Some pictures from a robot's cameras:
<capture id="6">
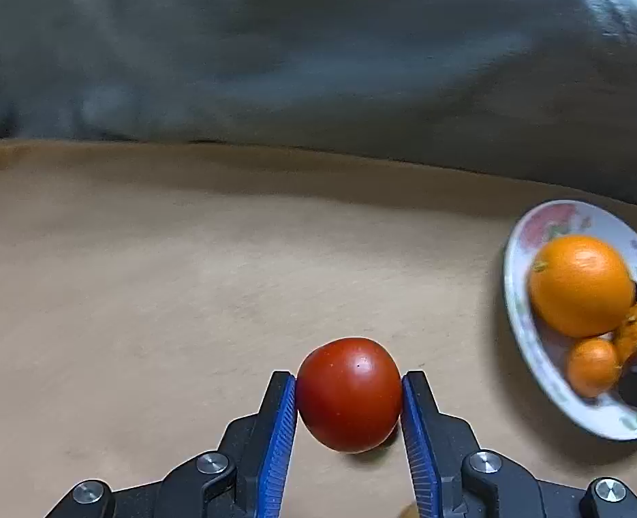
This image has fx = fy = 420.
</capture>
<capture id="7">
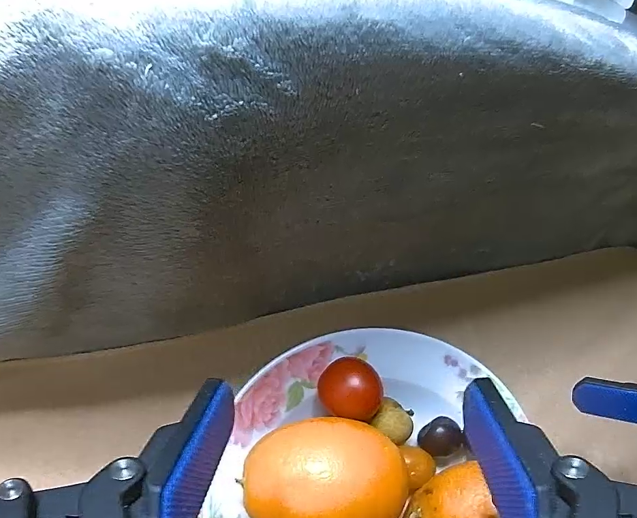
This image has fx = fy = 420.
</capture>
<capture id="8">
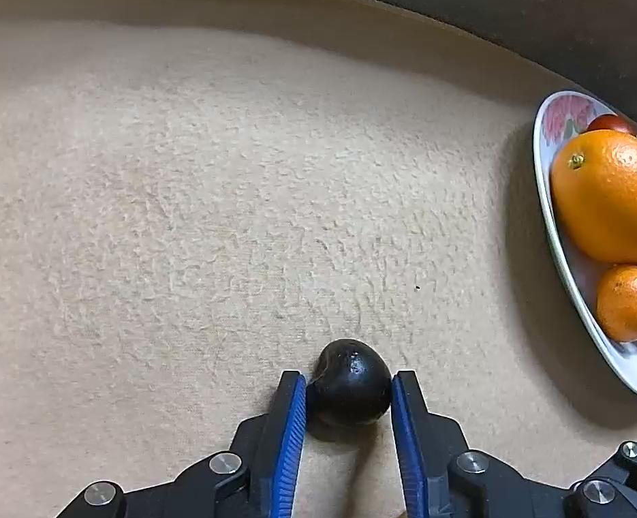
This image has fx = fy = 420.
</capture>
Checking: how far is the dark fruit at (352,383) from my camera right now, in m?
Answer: Approx. 0.115 m.
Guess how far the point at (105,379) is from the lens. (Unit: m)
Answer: Approx. 0.109 m.
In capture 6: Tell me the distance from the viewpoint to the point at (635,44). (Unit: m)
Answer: Approx. 0.179 m.
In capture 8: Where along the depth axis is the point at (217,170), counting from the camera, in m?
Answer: Approx. 0.142 m.
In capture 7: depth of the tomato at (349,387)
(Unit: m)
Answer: Approx. 0.195 m.
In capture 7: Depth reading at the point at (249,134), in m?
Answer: Approx. 0.129 m.
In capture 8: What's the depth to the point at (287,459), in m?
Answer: Approx. 0.088 m.
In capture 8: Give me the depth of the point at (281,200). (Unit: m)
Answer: Approx. 0.146 m.
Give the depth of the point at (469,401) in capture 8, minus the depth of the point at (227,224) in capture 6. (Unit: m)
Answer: -0.116 m.
